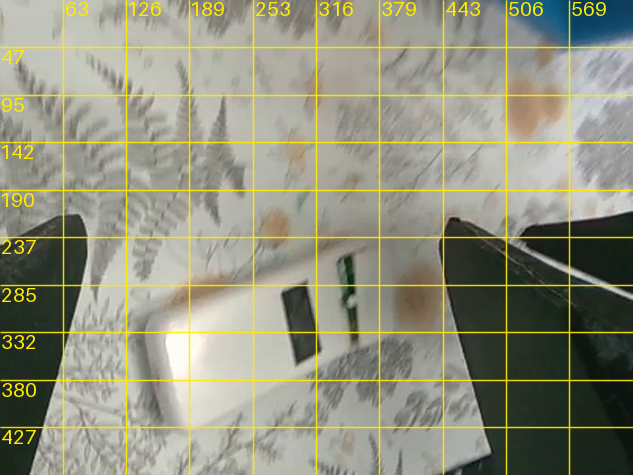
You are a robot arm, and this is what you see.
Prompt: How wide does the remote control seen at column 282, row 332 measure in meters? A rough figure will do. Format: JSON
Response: {"estimate_m": 0.05}

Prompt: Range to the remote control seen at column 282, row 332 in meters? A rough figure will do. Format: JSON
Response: {"estimate_m": 0.29}

